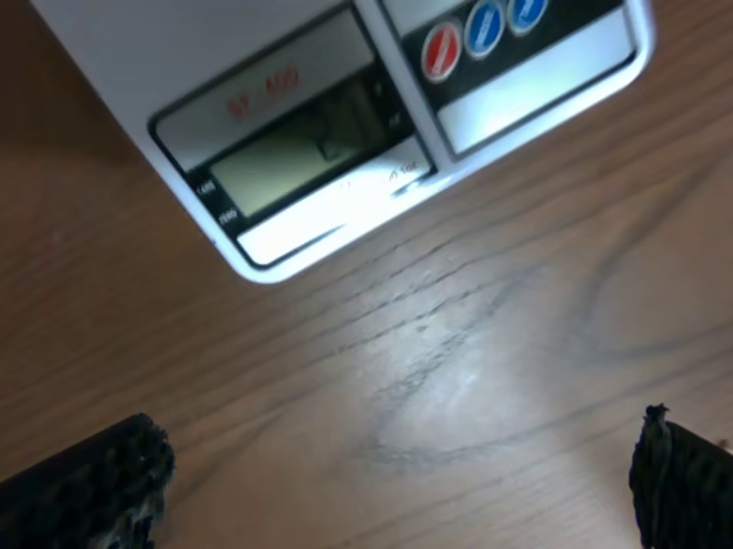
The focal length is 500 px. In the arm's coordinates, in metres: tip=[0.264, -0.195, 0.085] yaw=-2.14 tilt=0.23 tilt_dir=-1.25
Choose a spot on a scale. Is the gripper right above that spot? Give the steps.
Scale: at (307, 109)
Spot straight below the gripper: (367, 295)
Error right in the picture ~ -0.018 m
Error up in the picture ~ 0.066 m
Picture right, in the arm's axes = (cos(yaw), sin(yaw)) = (cos(-2.14), sin(-2.14)) = (-0.539, -0.842)
Picture up, in the arm's axes = (-sin(yaw), cos(yaw)) = (0.842, -0.539)
Move = error right * picture right + error up * picture up = -0.018 * (-0.539, -0.842) + 0.066 * (0.842, -0.539) = (0.065, -0.020) m
Target = tip + move = (0.264, -0.195) + (0.065, -0.020) = (0.329, -0.215) m
Distance to move = sqrt(0.065**2 + (-0.020)**2) = 0.068 m
Lined up (within 0.02 m)? 0.068 >= 0.02, so no
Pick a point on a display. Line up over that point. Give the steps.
Display: at (326, 138)
Spot straight below the gripper: (367, 295)
Error right in the picture ~ -0.014 m
Error up in the picture ~ 0.057 m
Picture right, in the arm's axes = (cos(yaw), sin(yaw)) = (cos(-2.14), sin(-2.14)) = (-0.539, -0.842)
Picture up, in the arm's axes = (-sin(yaw), cos(yaw)) = (0.842, -0.539)
Move = error right * picture right + error up * picture up = -0.014 * (-0.539, -0.842) + 0.057 * (0.842, -0.539) = (0.056, -0.019) m
Target = tip + move = (0.264, -0.195) + (0.056, -0.019) = (0.320, -0.214) m
Distance to move = sqrt(0.056**2 + (-0.019)**2) = 0.059 m
Already lined up (within 0.02 m)? 0.059 >= 0.02, so no
